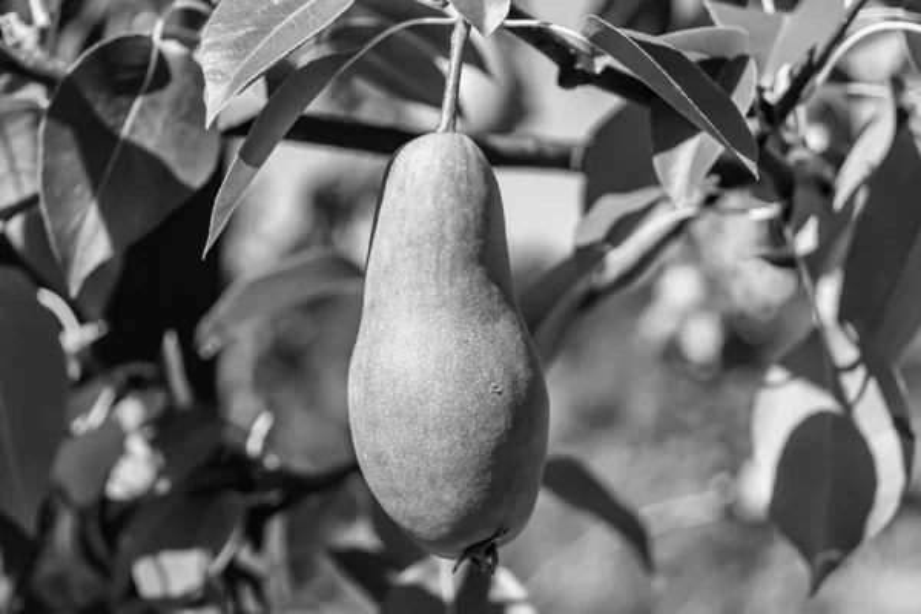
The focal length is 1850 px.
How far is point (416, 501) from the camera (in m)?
0.471
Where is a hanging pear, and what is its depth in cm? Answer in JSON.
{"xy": [447, 359], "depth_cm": 47.1}
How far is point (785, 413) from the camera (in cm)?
63.3
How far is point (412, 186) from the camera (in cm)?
50.1
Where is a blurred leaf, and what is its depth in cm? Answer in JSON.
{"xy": [834, 448], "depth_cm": 61.9}
